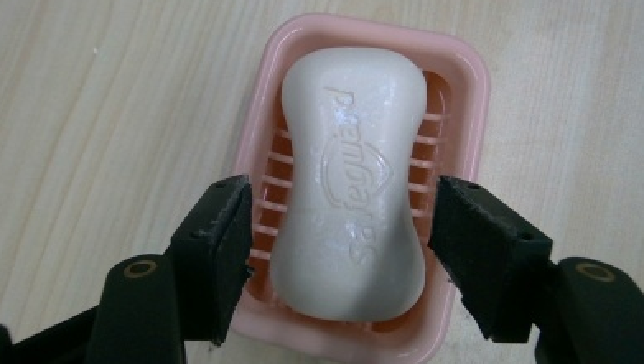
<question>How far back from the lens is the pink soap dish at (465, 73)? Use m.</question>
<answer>0.132 m</answer>
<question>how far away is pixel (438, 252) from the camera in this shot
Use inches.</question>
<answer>4.5 in</answer>
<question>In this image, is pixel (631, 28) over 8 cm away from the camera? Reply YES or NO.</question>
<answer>YES</answer>
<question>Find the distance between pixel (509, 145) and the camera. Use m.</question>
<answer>0.159 m</answer>
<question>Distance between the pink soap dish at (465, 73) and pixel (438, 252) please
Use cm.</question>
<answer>6.6 cm</answer>
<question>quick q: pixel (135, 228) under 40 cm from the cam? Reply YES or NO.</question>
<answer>YES</answer>
